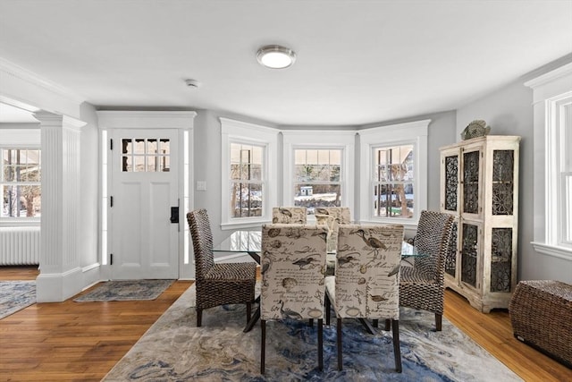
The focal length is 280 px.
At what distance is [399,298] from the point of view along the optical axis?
239 cm

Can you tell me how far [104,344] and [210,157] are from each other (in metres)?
2.40

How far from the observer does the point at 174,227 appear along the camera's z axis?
12.2 feet

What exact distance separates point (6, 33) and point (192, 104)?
1.79 m

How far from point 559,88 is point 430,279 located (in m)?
1.97

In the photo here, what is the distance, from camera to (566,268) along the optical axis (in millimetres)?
2342

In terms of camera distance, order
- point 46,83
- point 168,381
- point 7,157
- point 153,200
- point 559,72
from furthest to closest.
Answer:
point 7,157 → point 153,200 → point 46,83 → point 559,72 → point 168,381

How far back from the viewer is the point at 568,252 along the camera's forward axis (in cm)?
230

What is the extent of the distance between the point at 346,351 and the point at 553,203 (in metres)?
2.31

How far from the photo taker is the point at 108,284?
3.54 m

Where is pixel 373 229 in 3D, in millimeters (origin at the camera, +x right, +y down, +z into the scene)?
(580, 256, 1837)

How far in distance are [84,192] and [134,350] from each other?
7.49ft

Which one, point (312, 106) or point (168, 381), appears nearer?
point (168, 381)

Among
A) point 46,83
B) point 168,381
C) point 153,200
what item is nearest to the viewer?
point 168,381

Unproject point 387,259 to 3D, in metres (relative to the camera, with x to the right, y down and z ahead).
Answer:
(0.69, 0.47, 1.87)

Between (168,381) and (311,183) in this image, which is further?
(311,183)

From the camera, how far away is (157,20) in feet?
5.75

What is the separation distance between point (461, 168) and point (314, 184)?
7.24 feet

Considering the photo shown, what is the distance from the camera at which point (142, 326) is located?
2.50 m

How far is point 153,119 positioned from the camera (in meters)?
3.69

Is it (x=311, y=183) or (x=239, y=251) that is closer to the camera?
(x=239, y=251)

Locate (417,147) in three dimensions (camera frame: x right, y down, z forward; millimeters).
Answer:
(1939, -644, 4059)

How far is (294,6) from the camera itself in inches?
63.7
